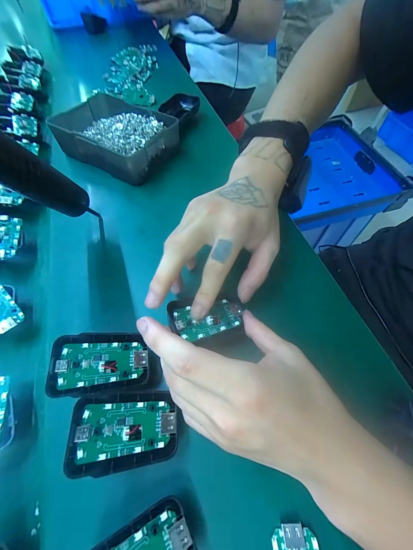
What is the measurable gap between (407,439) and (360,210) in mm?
736

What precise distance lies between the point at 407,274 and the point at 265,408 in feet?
0.89

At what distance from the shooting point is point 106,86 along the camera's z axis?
0.46 m

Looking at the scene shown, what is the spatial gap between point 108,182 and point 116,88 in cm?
26.6

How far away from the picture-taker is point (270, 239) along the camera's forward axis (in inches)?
8.06

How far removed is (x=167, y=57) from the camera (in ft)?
1.84

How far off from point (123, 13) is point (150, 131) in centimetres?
65.5

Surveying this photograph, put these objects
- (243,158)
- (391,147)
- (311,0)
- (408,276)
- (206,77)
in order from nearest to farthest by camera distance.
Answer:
(243,158), (408,276), (206,77), (311,0), (391,147)

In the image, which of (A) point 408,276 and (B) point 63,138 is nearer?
(A) point 408,276

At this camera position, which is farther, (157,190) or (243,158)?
(157,190)

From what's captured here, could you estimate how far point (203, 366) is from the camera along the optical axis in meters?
0.13

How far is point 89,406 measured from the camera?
0.508 ft

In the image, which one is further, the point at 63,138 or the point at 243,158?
the point at 63,138

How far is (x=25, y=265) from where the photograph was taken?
0.889 feet

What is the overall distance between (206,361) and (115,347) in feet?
0.31

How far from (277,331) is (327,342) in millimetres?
47

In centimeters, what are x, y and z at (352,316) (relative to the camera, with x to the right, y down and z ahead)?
(14.7, 4.2, 22.5)

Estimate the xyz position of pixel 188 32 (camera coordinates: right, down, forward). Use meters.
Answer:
(-0.056, -0.768, 0.705)

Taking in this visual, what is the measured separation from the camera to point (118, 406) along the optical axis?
161 mm

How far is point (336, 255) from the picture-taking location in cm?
37.9

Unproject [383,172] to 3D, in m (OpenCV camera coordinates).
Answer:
(0.649, -0.375, 0.817)

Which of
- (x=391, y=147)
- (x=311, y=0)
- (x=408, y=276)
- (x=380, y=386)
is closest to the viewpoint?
(x=380, y=386)

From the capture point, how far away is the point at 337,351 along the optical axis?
20.9cm
